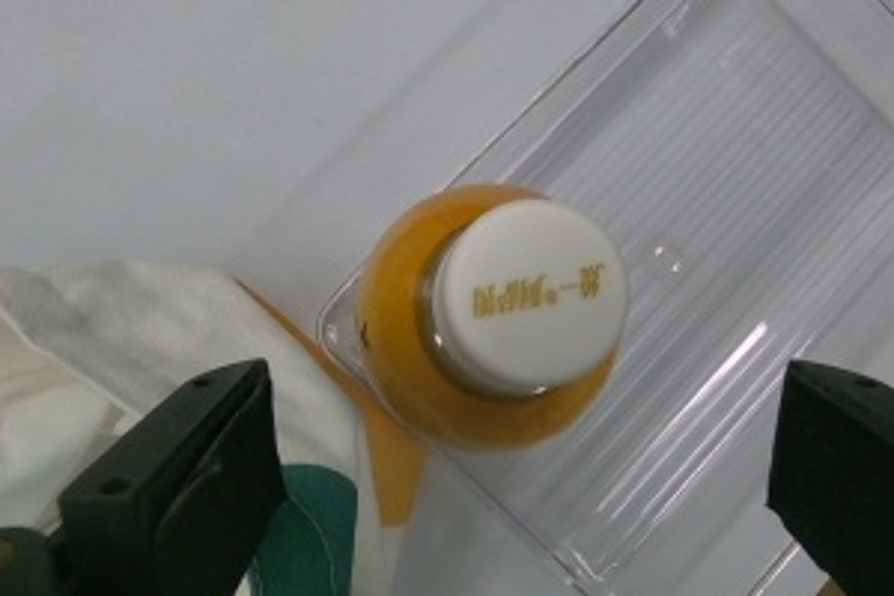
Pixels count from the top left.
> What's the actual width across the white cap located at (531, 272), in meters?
It measures about 0.030 meters.
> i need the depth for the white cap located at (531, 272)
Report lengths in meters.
It's about 0.098 meters away.
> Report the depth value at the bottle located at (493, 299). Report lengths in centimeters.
9.7 centimeters, roughly.
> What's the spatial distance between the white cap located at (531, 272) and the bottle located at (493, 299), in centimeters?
That's roughly 0.7 centimeters.
